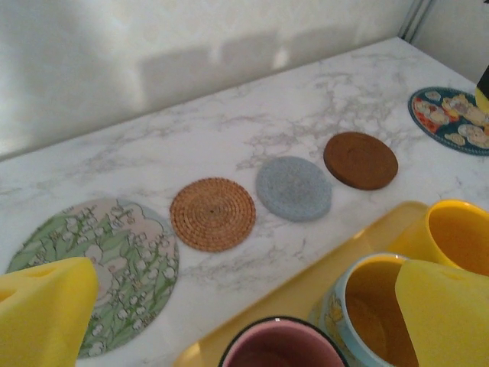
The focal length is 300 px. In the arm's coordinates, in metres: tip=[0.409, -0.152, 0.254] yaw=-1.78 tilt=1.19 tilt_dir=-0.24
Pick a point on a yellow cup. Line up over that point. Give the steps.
Yellow cup: at (458, 237)
Going straight down, the gripper lands at: (233, 346)
Error right in the picture ≈ 0.235 m
Error up in the picture ≈ 0.116 m
Picture right, in the arm's axes = (cos(yaw), sin(yaw)) = (cos(-1.78), sin(-1.78)) = (-0.208, -0.978)
Picture up, in the arm's axes = (-sin(yaw), cos(yaw)) = (0.978, -0.208)
Move = error right × picture right + error up × picture up = 0.235 × (-0.208, -0.978) + 0.116 × (0.978, -0.208) = (0.065, -0.254) m
Target = tip + move = (0.409, -0.152) + (0.065, -0.254) = (0.474, -0.406) m
Length of the move = √(0.065² + (-0.254)²) = 0.262 m
Lined up to begin with (within 0.02 m)? 0.262 ≥ 0.02, so no
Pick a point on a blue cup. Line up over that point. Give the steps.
Blue cup: at (359, 306)
Going straight down, the gripper lands at: (233, 346)
Error right in the picture ≈ 0.134 m
Error up in the picture ≈ 0.058 m
Picture right, in the arm's axes = (cos(yaw), sin(yaw)) = (cos(-1.78), sin(-1.78)) = (-0.208, -0.978)
Picture up, in the arm's axes = (-sin(yaw), cos(yaw)) = (0.978, -0.208)
Move = error right × picture right + error up × picture up = 0.134 × (-0.208, -0.978) + 0.058 × (0.978, -0.208) = (0.029, -0.143) m
Target = tip + move = (0.409, -0.152) + (0.029, -0.143) = (0.438, -0.295) m
Length of the move = √(0.029² + (-0.143)²) = 0.146 m
Lined up to begin with (within 0.02 m)? 0.146 ≥ 0.02, so no
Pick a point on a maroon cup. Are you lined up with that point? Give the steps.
Maroon cup: at (281, 345)
Going straight down, the gripper lands at: (233, 346)
Error right in the picture ≈ 0.043 m
Error up in the picture ≈ 0.013 m
Picture right, in the arm's axes = (cos(yaw), sin(yaw)) = (cos(-1.78), sin(-1.78)) = (-0.208, -0.978)
Picture up, in the arm's axes = (-sin(yaw), cos(yaw)) = (0.978, -0.208)
Move = error right × picture right + error up × picture up = 0.043 × (-0.208, -0.978) + 0.013 × (0.978, -0.208) = (0.004, -0.045) m
Target = tip + move = (0.409, -0.152) + (0.004, -0.045) = (0.413, -0.197) m
Length of the move = √(0.004² + (-0.045)²) = 0.045 m
Lined up (within 0.02 m)? 0.045 ≥ 0.02, so no
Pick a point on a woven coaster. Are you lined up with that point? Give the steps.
Woven coaster: at (212, 214)
Going straight down, the gripper lands at: (233, 346)
Error right in the picture ≈ -0.028 m
Error up in the picture ≈ 0.167 m
Picture right, in the arm's axes = (cos(yaw), sin(yaw)) = (cos(-1.78), sin(-1.78)) = (-0.208, -0.978)
Picture up, in the arm's axes = (-sin(yaw), cos(yaw)) = (0.978, -0.208)
Move = error right × picture right + error up × picture up = -0.028 × (-0.208, -0.978) + 0.167 × (0.978, -0.208) = (0.169, -0.007) m
Target = tip + move = (0.409, -0.152) + (0.169, -0.007) = (0.578, -0.159) m
Length of the move = √(0.169² + (-0.007)²) = 0.169 m
Lined up (within 0.02 m)? 0.169 ≥ 0.02, so no
